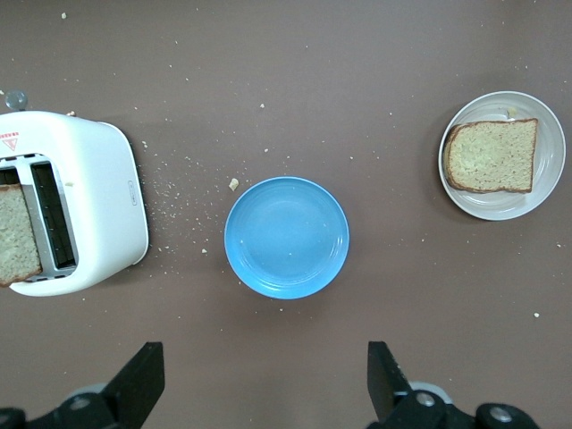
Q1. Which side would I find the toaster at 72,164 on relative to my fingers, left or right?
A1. I'd say left.

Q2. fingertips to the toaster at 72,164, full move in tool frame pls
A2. It's 24.1 cm left, 10.3 cm up and 24.4 cm forward.

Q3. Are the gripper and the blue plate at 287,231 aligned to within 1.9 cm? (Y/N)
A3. Y.

